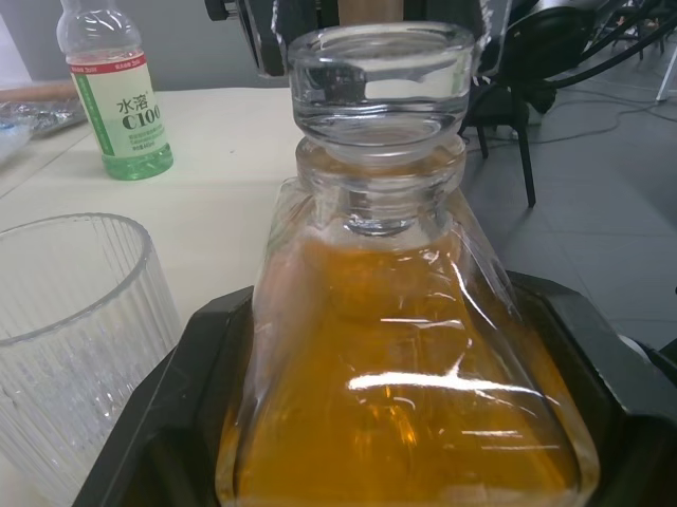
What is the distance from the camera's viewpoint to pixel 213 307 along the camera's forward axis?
0.081 m

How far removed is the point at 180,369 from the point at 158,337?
8.3 cm

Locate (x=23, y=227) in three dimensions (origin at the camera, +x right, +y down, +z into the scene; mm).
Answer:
(-111, -10, 146)

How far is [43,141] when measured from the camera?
0.469m

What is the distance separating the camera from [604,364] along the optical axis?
0.197ft

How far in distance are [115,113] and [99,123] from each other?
0.058 feet

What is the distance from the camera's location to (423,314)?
74mm

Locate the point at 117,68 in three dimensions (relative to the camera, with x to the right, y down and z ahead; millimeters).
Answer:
(-183, -155, 342)

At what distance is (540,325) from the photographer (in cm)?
7.1

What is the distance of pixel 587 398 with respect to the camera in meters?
0.060

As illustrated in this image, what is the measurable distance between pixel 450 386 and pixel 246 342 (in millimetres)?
34

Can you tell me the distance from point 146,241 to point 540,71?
0.967 ft

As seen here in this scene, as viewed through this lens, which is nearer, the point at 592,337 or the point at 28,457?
the point at 592,337

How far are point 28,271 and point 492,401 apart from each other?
16.0 centimetres

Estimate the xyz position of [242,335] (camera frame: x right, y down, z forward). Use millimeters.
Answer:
(-16, 14, 72)

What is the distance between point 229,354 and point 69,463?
4.31 inches

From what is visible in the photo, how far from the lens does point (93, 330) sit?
0.115m

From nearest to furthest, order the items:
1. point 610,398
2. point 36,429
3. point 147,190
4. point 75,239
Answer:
point 610,398
point 36,429
point 75,239
point 147,190

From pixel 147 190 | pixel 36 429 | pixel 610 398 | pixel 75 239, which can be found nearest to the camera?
pixel 610 398

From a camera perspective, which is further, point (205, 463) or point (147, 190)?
point (147, 190)

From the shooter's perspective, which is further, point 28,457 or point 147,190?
point 147,190

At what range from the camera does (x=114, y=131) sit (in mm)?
361

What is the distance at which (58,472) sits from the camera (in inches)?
5.32
